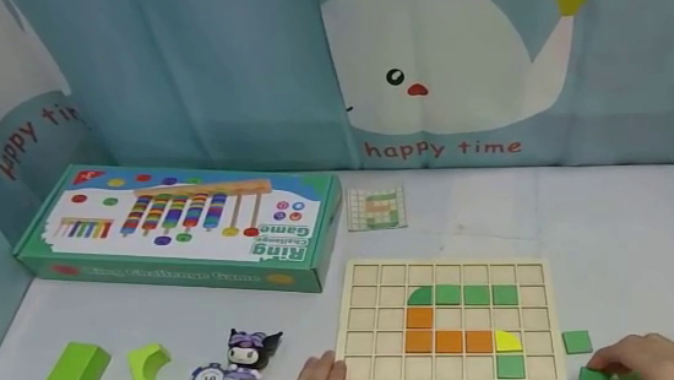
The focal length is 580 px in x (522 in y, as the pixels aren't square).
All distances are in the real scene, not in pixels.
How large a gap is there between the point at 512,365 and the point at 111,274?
431mm

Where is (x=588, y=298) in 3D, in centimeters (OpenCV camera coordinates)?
(25.9, 12.2, 56.1)

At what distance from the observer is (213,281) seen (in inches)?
24.85

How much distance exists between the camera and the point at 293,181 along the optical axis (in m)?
0.683

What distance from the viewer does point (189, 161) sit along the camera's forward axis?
0.766m

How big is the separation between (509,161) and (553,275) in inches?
7.08

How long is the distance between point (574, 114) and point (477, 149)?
12.1cm

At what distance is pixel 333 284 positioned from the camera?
0.627 meters

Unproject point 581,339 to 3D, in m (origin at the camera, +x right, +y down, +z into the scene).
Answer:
(0.241, 0.162, 0.533)

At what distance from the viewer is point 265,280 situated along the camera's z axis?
61.6 cm

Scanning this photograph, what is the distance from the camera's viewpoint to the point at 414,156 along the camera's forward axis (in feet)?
2.344

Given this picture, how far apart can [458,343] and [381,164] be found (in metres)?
0.277

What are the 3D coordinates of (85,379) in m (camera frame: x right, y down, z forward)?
(-0.234, 0.199, 0.576)

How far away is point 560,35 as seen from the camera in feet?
1.806

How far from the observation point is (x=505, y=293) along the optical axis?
58.1 centimetres

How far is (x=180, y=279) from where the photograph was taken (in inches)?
25.17

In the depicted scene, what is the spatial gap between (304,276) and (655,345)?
0.341 meters

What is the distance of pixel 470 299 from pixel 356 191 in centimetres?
21.5
